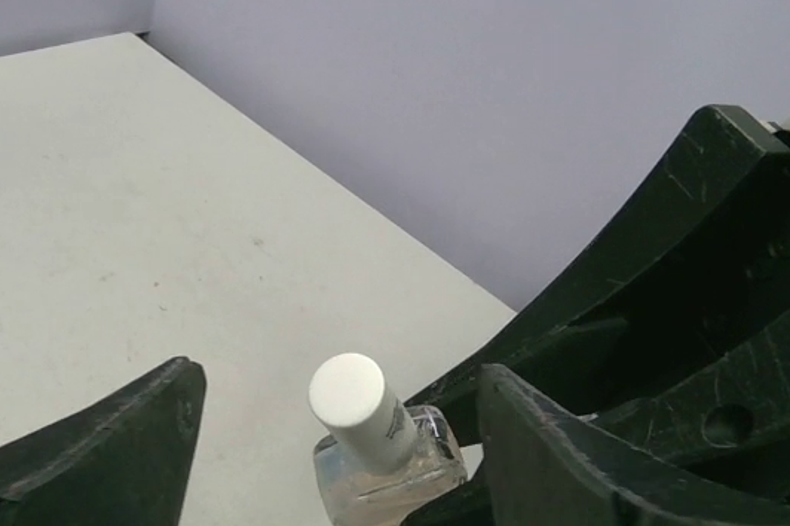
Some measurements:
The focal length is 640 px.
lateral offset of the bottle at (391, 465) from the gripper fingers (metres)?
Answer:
0.012 right
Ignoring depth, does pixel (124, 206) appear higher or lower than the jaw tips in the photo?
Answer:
higher
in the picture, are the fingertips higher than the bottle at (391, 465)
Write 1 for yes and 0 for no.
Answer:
1
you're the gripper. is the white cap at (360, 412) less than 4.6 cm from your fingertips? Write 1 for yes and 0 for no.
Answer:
1
